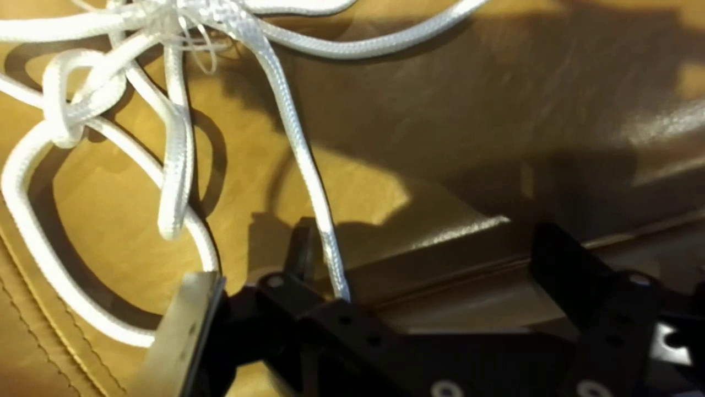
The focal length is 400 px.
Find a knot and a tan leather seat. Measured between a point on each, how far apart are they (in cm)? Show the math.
Knot: at (67, 116), depth ~ 14.8 cm
Tan leather seat: at (527, 122), depth ~ 15.2 cm
Offset in the image plane ~ 17.0 cm
Depth offset = 15.2 - 14.8 = 0.4 cm
Straight-line distance = sqrt(offset in the image plane**2 + depth offset**2) = sqrt(17.0**2 + 0.4**2) = 17.0 cm
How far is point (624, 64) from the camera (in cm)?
14.5
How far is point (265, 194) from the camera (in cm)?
16.6
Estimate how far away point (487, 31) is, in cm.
14.6
